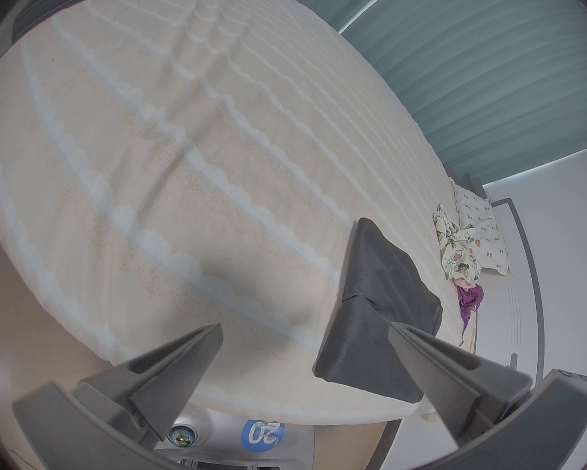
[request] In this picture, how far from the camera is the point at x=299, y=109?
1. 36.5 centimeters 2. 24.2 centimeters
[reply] 2
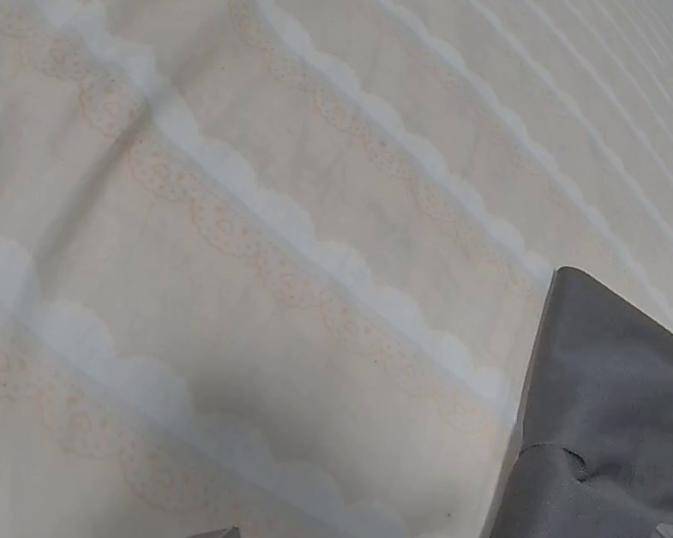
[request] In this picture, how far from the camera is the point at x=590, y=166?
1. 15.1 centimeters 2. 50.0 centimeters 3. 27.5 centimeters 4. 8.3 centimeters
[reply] 3
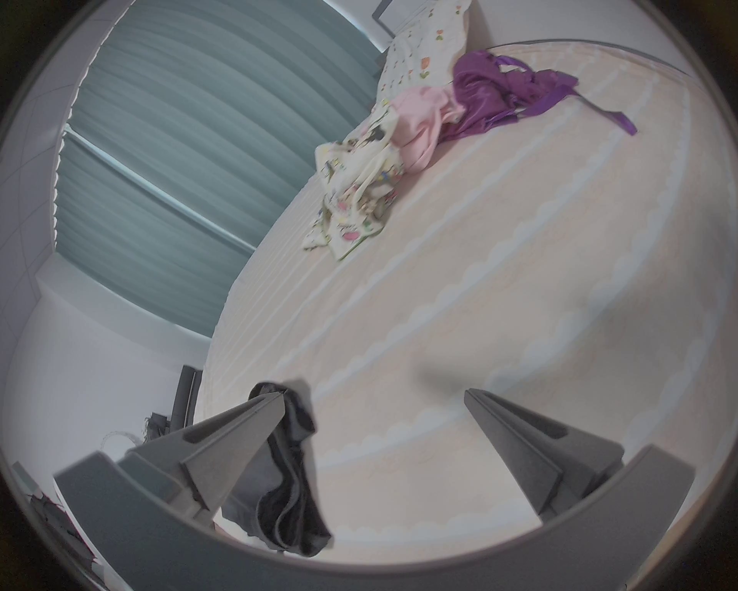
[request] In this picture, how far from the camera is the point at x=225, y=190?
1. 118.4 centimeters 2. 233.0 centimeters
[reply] 1
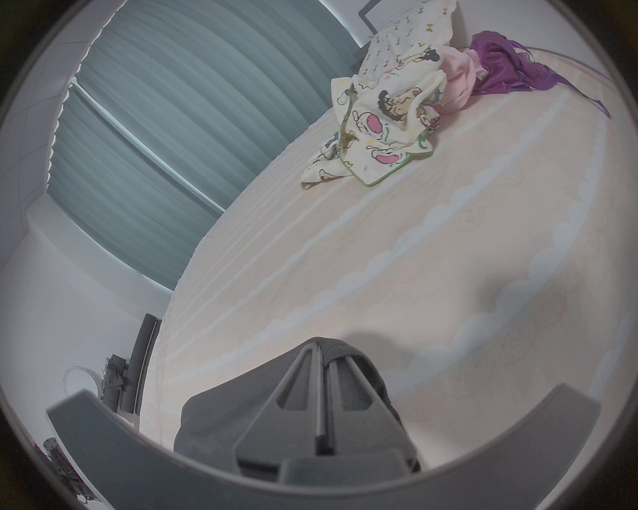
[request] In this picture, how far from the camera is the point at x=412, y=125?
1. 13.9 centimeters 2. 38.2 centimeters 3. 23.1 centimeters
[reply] 1
